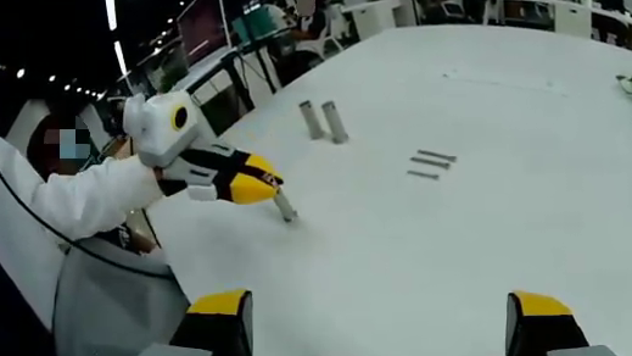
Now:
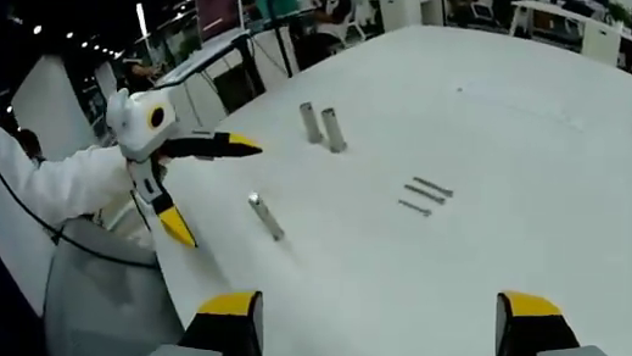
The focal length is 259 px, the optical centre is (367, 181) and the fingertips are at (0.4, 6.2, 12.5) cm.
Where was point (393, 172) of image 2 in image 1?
[397, 150]
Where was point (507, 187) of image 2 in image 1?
[503, 148]
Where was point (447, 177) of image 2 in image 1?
[448, 146]
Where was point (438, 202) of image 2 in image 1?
[444, 168]
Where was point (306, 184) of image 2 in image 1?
[314, 172]
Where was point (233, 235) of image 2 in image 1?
[244, 224]
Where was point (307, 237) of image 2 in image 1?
[321, 214]
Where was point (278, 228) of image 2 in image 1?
[290, 210]
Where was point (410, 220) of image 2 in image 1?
[420, 186]
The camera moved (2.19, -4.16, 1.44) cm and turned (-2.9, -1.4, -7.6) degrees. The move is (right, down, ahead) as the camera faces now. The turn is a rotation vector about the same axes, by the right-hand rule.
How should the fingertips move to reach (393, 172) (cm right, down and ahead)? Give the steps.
In image 1: (397, 150)
Lens distortion: small
Corrected for the turn = (397, 150) rotated by (2.9, 1.4, 7.6) degrees = (408, 141)
Parallax in y = 141 - 172 = -31 px
Pixels from centre = 141 - 181 = -40 px
Depth = (focal length * move down - pixels from centre * move ahead) / parallax = (259 * (-4.16) - (-40) * 1.44) / (-31) = (-1077.44 - (-57.6)) / (-31) = -1019.84 / (-31) = 32.9 cm
Right of the camera = (x - centre x) * depth / focal length = (393 - 367) * 32.9 / 259 = 3.3 cm
Down from the camera = (y - centre y) * depth / focal length = (172 - 181) * 32.9 / 259 = -1.1 cm
Offset = (right, down, depth) - fingertips = (3.3, -1.1, 32.9) - (0.4, 6.2, 12.5) = (2.9, -7.3, 20.4) cm
Would the fingertips close on that exact spot? no
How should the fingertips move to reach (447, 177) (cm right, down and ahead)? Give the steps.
In image 1: (448, 146)
Lens distortion: small
Corrected for the turn = (448, 146) rotated by (2.9, 1.4, 7.6) degrees = (460, 144)
Parallax in y = 144 - 177 = -33 px
Pixels from centre = 144 - 181 = -37 px
Depth = (focal length * move down - pixels from centre * move ahead) / parallax = (259 * (-4.16) - (-37) * 1.44) / (-33) = (-1077.44 - (-53.28)) / (-33) = -1024.16 / (-33) = 31.0 cm
Right of the camera: about 9.9 cm
Down from the camera: about -0.5 cm
Offset = (right, down, depth) - fingertips = (9.9, -0.5, 31.0) - (0.4, 6.2, 12.5) = (9.5, -6.7, 18.5) cm
Would the fingertips close on that exact spot? no
